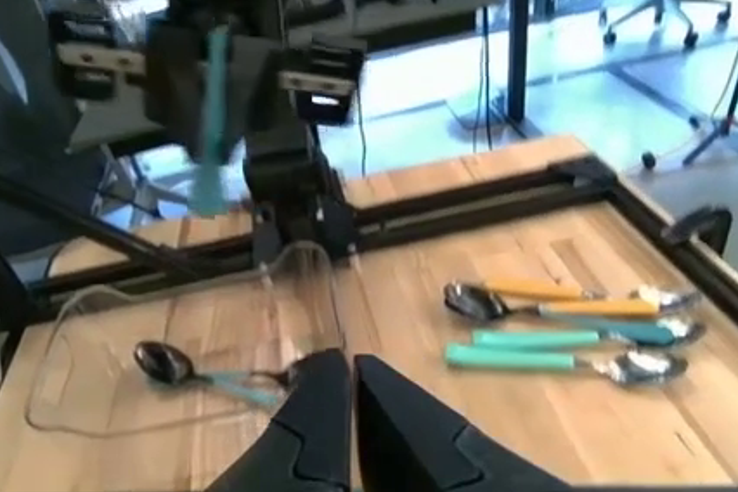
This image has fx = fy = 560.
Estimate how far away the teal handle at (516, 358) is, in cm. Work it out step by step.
Real size ≈ 11.0 cm
Edges: (445, 354), (575, 363)
Size in pixels = sqrt((575 - 445)^2 + (363 - 354)^2) = 130 px
Distance = focal length * real size / size in pixels = 560 * 11.0 / 130 = 47.4 cm
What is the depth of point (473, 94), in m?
2.947
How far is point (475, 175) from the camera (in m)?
0.748
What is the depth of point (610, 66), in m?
2.936
